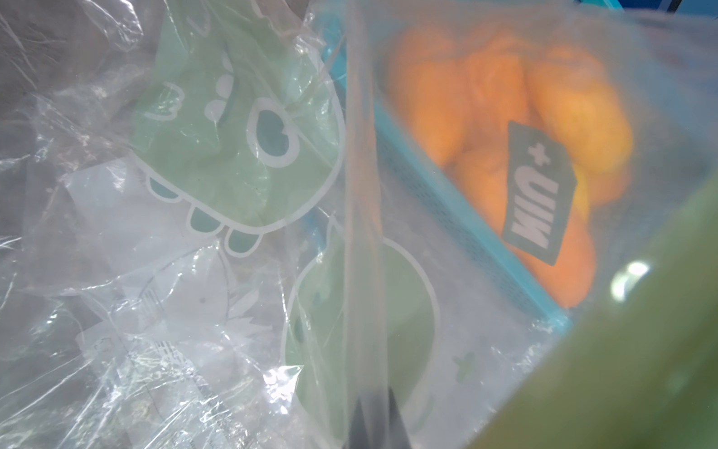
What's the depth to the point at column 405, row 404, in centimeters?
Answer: Its depth is about 27.1 centimeters.
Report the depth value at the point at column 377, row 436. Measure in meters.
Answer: Somewhere near 0.071 meters.
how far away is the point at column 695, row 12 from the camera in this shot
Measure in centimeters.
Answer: Close to 40.2 centimeters.
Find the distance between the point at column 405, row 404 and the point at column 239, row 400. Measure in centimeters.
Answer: Close to 14.0 centimeters.
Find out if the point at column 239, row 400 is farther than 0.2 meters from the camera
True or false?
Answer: true
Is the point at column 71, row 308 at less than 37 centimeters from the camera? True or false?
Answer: true
